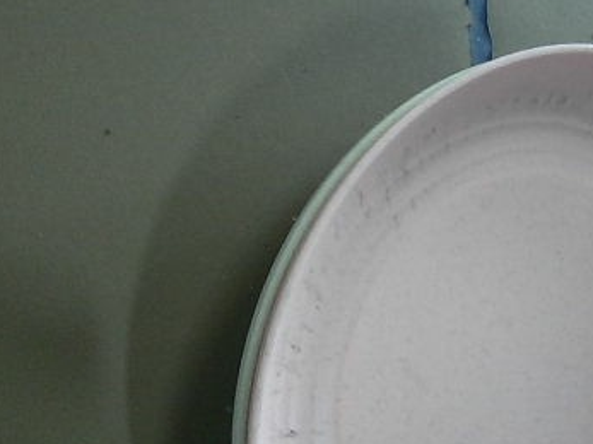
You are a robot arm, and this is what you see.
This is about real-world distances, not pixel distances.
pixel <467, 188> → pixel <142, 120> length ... 102 mm
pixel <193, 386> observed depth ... 230 mm
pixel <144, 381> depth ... 223 mm
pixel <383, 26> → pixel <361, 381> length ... 112 mm
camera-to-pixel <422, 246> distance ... 246 mm
